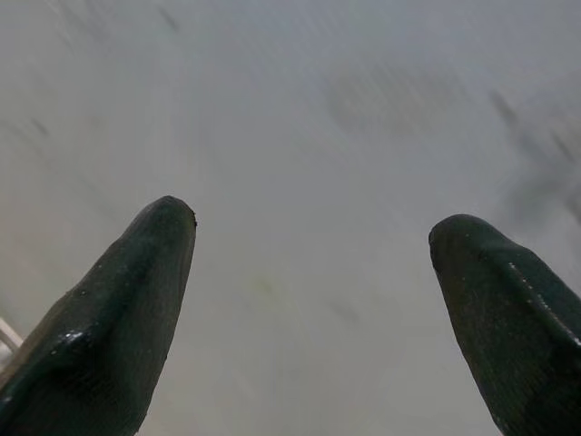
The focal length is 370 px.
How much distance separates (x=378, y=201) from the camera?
23.8 cm

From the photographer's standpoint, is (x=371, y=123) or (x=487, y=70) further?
(x=371, y=123)

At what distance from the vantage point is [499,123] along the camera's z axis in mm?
192

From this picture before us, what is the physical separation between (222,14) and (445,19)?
0.433 ft

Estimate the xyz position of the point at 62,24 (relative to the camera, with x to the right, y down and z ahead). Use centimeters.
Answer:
(-17.9, -15.1, 29.0)

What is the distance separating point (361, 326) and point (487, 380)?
0.704 ft

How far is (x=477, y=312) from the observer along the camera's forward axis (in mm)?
77

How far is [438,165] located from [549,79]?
0.213 feet

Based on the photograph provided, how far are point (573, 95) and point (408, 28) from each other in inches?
3.35

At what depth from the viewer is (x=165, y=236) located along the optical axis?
0.261 feet

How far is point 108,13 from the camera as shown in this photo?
267 mm

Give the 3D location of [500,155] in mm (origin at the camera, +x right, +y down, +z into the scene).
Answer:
(115, -32, 198)

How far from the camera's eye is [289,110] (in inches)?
9.41

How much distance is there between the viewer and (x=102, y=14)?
10.62 inches

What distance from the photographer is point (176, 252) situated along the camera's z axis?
0.081m

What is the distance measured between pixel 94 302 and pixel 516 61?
205 mm

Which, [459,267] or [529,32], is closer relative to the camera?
[459,267]

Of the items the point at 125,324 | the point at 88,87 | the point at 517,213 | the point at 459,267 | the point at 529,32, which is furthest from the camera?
the point at 88,87

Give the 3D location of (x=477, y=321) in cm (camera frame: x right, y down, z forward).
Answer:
(4.0, 2.2, 7.7)

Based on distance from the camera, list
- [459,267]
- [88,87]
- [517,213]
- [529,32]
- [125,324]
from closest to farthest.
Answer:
[125,324], [459,267], [529,32], [517,213], [88,87]

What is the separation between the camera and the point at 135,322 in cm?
6.3

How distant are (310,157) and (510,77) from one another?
12.0cm
